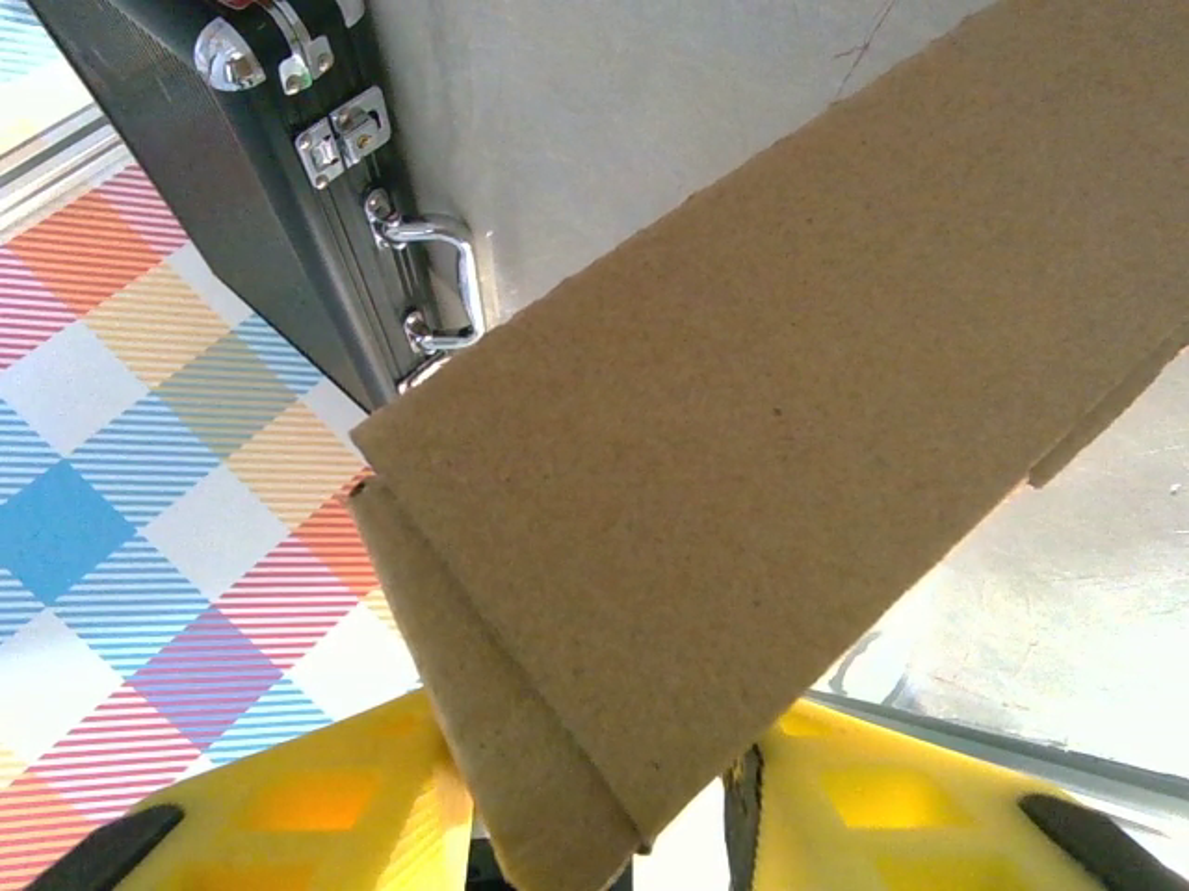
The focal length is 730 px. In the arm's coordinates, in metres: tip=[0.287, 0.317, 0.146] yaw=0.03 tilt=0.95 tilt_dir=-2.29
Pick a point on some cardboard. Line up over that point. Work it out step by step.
Cardboard: pixel (651, 502)
Where the gripper would land: (1087, 169)
Error right in the image ≈ -0.009 m
Error up in the image ≈ 0.029 m (measured parallel to the ground, though from here the point appears below the landing spot)
Image right, in the arm's axes = (cos(yaw), sin(yaw)) = (cos(0.03), sin(0.03)) = (1.000, 0.030)
Image up, in the arm's axes = (-sin(yaw), cos(yaw)) = (-0.030, 1.000)
Move = error right × image right + error up × image up = -0.009 × (1.000, 0.030) + 0.029 × (-0.030, 1.000) = (-0.010, 0.029) m
Target = tip + move = (0.287, 0.317) + (-0.010, 0.029) = (0.277, 0.346) m
Distance to move = √((-0.010)² + 0.029²) = 0.031 m
Lined up before the move (within 0.02 m)? 0.031 ≥ 0.02, so no
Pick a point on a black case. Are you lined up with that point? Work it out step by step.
Black case: pixel (290, 245)
Where the gripper would land: (1087, 169)
Error right in the image ≈ -0.249 m
Error up in the image ≈ -0.147 m
Image right, in the arm's axes = (cos(yaw), sin(yaw)) = (cos(0.03), sin(0.03)) = (1.000, 0.030)
Image up, in the arm's axes = (-sin(yaw), cos(yaw)) = (-0.030, 1.000)
Move = error right × image right + error up × image up = -0.249 × (1.000, 0.030) + (-0.147) × (-0.030, 1.000) = (-0.245, -0.154) m
Target = tip + move = (0.287, 0.317) + (-0.245, -0.154) = (0.042, 0.163) m
Distance to move = √((-0.245)² + (-0.154)²) = 0.289 m
Lined up (within 0.02 m)? 0.289 ≥ 0.02, so no
